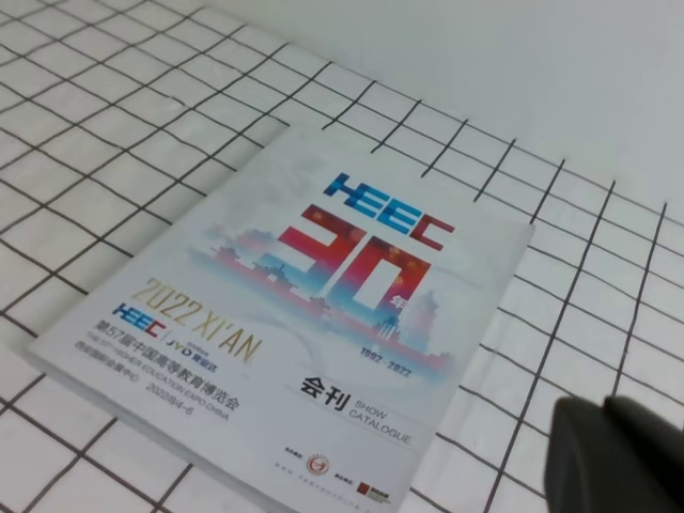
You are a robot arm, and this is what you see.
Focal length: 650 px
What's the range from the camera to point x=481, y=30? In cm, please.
54.7 cm

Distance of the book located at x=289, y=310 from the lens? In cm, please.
39.9 cm

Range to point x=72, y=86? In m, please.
0.525 m

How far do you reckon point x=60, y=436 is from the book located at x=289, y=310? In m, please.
0.143 m

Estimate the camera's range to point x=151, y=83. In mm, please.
547 mm

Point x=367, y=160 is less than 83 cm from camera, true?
Yes

